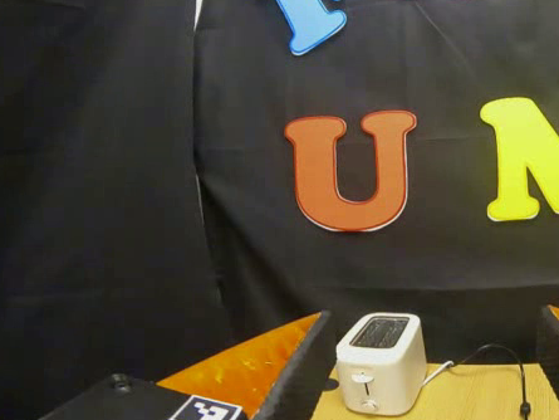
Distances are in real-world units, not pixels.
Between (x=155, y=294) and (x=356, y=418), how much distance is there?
21.23 inches

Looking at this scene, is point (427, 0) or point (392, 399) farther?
point (427, 0)

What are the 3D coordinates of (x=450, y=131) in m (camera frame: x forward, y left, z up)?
(0.740, -0.341, 0.179)

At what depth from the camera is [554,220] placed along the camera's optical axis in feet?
2.140

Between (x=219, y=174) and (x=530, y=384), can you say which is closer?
(x=530, y=384)

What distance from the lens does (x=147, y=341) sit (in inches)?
35.13

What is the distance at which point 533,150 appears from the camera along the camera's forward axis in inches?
25.96

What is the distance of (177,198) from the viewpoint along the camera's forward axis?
982 millimetres

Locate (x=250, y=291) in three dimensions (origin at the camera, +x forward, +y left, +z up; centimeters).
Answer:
(102.1, 8.5, -23.2)

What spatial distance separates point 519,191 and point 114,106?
0.912 meters

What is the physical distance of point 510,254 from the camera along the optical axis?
704mm

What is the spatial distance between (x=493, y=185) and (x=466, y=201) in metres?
0.066

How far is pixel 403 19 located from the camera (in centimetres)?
76.1

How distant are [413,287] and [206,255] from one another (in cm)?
51.8

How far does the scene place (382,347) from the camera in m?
0.594

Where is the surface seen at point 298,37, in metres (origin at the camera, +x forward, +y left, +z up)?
(0.887, -0.021, 0.460)

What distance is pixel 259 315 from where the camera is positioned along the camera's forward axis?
3.350 feet

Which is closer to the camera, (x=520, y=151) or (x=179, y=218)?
(x=520, y=151)

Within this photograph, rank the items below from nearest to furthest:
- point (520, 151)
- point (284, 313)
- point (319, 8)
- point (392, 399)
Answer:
point (392, 399) → point (520, 151) → point (319, 8) → point (284, 313)

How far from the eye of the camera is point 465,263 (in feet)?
2.462

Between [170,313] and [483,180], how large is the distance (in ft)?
2.628

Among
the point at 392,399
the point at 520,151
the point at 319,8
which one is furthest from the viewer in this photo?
the point at 319,8

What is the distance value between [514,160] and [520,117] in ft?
0.332
